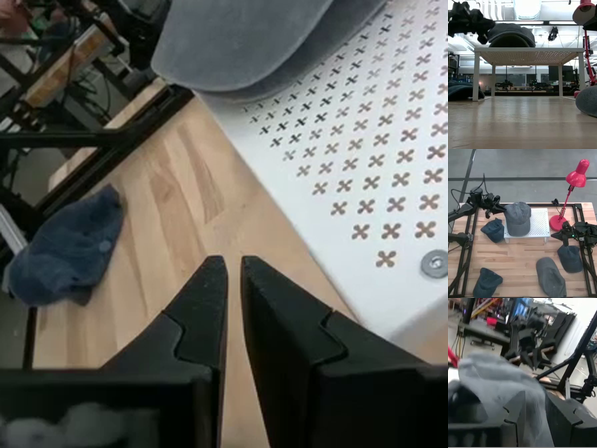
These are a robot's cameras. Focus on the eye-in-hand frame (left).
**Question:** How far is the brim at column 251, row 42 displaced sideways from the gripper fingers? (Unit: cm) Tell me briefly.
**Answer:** For the brim at column 251, row 42: 1.7 cm right.

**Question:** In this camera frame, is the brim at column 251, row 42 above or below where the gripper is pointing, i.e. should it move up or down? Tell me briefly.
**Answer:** Shift up.

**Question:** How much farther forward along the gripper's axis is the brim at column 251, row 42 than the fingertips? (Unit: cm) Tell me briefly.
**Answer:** Roughly 15.7 cm ahead of the tips.

